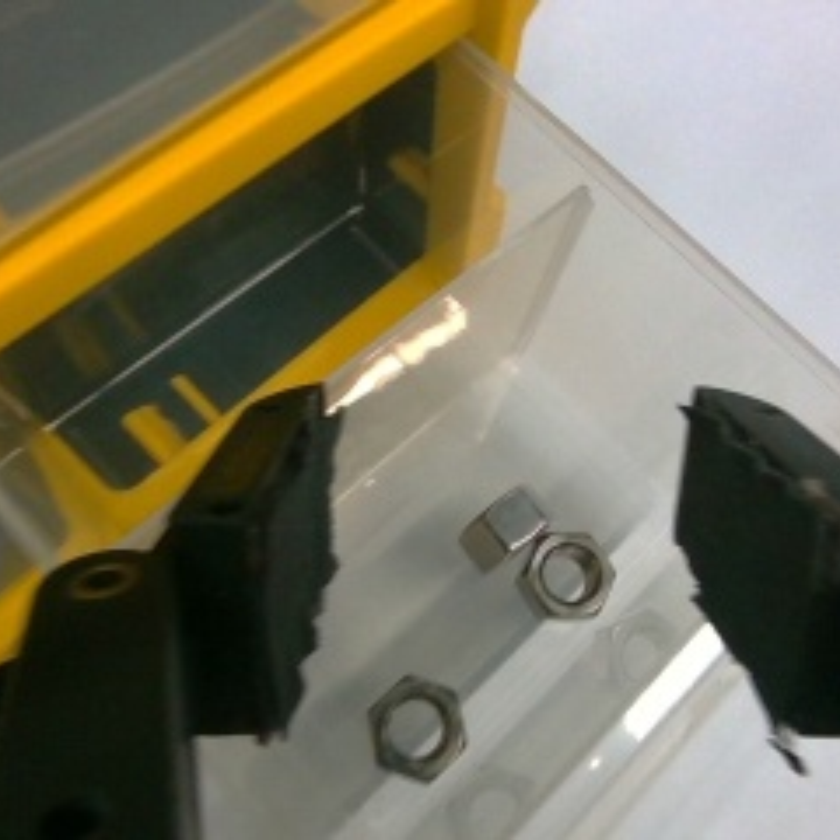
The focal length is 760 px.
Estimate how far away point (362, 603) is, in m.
0.210
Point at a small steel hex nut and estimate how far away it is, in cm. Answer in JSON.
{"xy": [425, 764], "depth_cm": 16.6}
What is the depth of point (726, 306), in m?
0.142
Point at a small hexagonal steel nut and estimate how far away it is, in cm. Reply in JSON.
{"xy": [575, 551], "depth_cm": 19.4}
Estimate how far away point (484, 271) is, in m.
0.142
